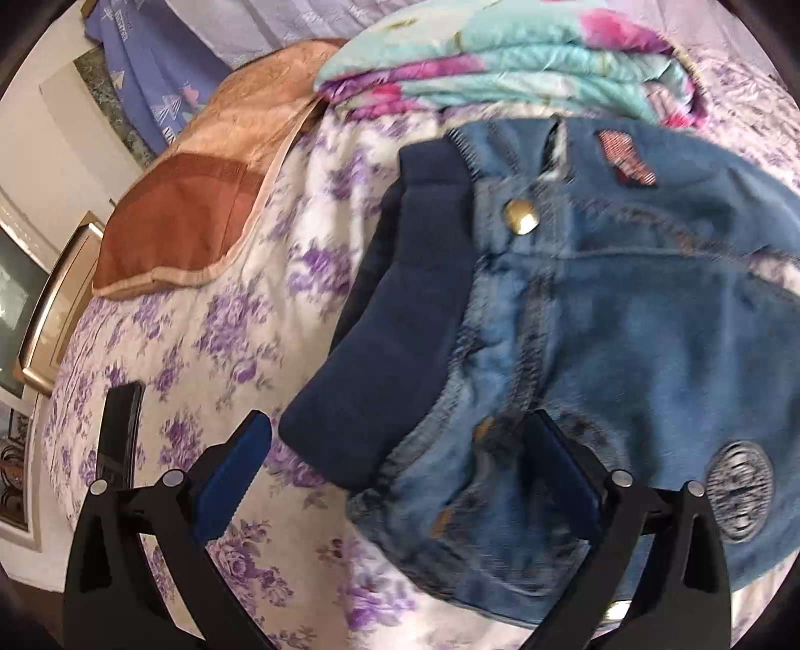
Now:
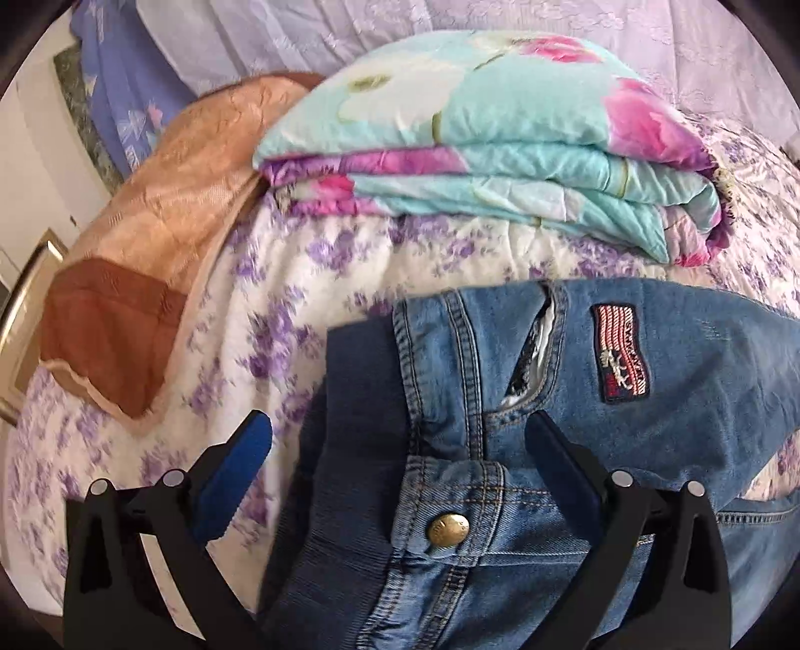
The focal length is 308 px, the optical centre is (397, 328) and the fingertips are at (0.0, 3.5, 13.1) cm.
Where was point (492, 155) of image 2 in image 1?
[502, 55]
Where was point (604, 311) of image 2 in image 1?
[606, 135]
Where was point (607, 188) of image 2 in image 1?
[592, 71]
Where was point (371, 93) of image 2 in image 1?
[405, 29]
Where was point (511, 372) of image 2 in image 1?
[542, 158]
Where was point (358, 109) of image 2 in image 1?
[398, 38]
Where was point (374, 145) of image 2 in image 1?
[414, 59]
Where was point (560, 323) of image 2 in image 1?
[570, 136]
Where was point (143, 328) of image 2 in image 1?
[225, 194]
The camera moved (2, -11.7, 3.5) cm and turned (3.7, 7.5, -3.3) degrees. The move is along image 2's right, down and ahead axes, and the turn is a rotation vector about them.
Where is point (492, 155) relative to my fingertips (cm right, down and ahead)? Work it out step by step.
In image 1: (502, 55)
Lens distortion: too large to triangulate
Estimated depth ≈ 18.5 cm
Right of the camera ≈ 6.7 cm
Down from the camera ≈ -12.2 cm
From the fingertips = (right, down, depth) − fingertips = (6.7, -12.2, 18.5) − (0.0, 3.5, 13.1) = (6.7, -15.7, 5.4) cm
Would closing now pinch that exact spot? no
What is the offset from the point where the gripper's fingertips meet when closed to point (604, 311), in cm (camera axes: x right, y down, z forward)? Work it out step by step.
In image 1: (606, 135)
Lens distortion: too large to triangulate
Estimated depth ≈ 15.1 cm
Right of the camera ≈ 12.1 cm
Down from the camera ≈ -1.0 cm
From the fingertips = (right, down, depth) − fingertips = (12.1, -1.0, 15.1) − (0.0, 3.5, 13.1) = (12.1, -4.5, 2.0) cm
Would closing now pinch that exact spot? no
